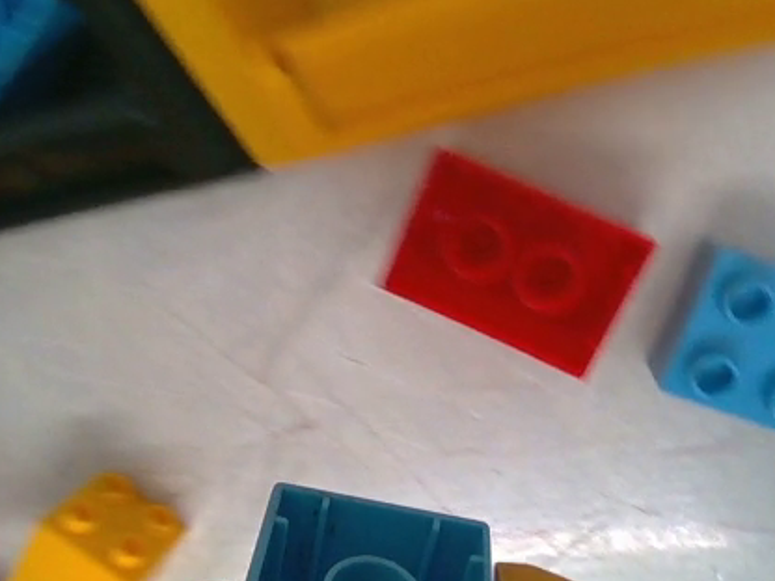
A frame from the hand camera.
> Before I pick it up, is the red lego at (515, 263) wider than 2.4 in? Return a boolean.
False
> Longest visible extent of the red lego at (515, 263)? Report lengths in inches. Just the number.
1.8
> Which one is more in the foreground, the small yellow brick at (92, 552) or the red lego at (515, 263)?
red lego
